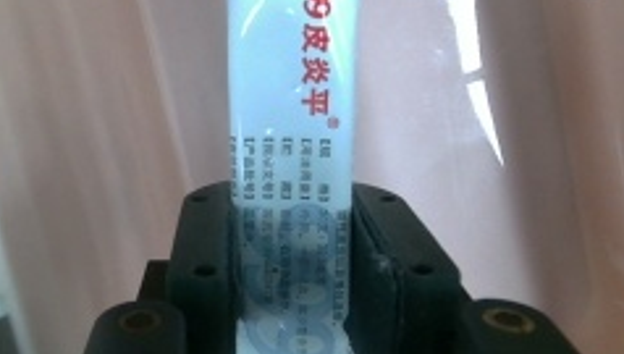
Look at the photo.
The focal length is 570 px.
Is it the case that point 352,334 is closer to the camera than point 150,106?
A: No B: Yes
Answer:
B: Yes
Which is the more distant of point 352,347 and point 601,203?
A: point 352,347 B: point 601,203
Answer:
B: point 601,203
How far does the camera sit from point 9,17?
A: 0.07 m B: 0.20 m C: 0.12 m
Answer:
C: 0.12 m
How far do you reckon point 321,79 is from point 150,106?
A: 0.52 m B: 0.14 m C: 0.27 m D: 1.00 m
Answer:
B: 0.14 m
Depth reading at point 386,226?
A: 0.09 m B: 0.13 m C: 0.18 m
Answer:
A: 0.09 m
